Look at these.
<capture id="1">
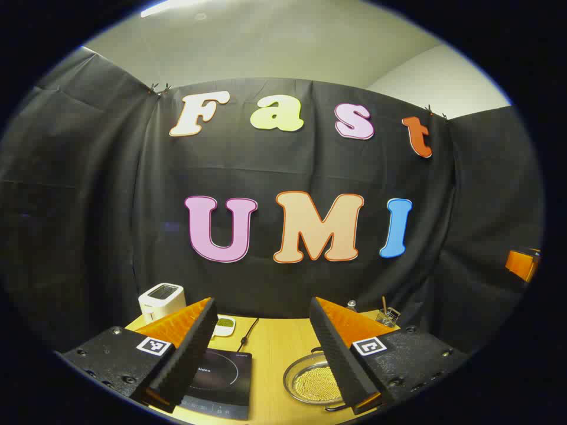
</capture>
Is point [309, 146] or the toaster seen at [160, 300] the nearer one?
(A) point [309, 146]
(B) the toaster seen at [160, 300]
B
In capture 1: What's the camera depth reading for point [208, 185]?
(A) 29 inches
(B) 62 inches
A
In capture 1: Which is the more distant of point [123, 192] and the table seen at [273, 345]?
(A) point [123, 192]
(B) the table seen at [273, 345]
A
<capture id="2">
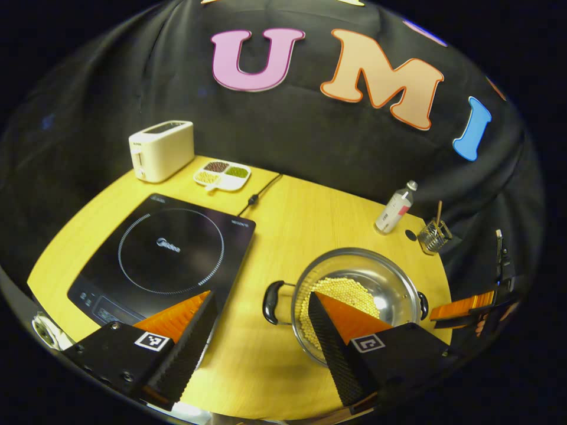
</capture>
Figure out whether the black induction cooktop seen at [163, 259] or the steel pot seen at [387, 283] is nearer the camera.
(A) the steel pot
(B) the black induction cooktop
B
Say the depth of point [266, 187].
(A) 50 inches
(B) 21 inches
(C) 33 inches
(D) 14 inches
B
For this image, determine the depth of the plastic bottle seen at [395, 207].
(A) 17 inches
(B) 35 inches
A
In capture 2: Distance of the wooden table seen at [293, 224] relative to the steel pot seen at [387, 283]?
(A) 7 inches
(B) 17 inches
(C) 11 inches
C
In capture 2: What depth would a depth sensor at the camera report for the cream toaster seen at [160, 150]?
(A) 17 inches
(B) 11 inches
A
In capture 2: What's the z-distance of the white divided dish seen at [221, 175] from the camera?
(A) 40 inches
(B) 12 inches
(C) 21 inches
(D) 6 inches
C
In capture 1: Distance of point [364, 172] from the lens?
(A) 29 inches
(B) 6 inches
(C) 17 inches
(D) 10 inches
A
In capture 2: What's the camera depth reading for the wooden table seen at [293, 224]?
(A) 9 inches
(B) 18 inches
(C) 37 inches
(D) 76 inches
B
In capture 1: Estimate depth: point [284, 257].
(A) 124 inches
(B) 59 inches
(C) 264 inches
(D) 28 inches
D
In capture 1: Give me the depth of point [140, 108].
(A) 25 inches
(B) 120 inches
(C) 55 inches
A
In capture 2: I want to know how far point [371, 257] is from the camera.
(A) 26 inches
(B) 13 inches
B
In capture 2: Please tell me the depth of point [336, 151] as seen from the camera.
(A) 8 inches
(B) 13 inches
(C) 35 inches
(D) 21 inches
D
